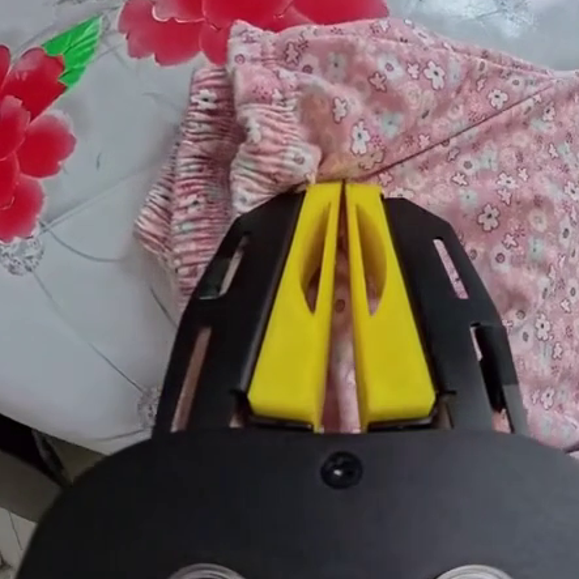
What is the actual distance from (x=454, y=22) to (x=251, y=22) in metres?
0.122

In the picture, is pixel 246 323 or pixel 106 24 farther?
pixel 106 24

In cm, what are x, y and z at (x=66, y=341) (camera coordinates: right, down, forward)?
(-11.0, 3.1, 16.9)

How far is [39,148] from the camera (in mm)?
163

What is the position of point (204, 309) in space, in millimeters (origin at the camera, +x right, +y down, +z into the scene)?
(-19, 5, 85)

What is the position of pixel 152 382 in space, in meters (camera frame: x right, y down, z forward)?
(-0.065, 0.046, 0.171)

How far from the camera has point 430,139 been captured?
145 millimetres

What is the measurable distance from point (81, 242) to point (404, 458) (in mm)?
168

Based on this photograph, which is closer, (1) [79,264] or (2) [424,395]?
(2) [424,395]

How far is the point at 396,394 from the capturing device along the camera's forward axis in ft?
0.226

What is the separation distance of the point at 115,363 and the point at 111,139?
10.8 centimetres

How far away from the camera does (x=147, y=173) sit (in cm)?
16.5

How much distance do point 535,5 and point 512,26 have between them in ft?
0.122

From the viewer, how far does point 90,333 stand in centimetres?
16.9

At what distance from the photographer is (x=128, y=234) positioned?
166 mm

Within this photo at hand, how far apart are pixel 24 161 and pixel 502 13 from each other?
303mm

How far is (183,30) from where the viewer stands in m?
0.159

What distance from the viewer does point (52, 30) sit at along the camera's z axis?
157 mm

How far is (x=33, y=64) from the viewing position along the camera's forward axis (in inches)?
6.24

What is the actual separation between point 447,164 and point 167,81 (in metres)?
0.146

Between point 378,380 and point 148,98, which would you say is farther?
point 148,98
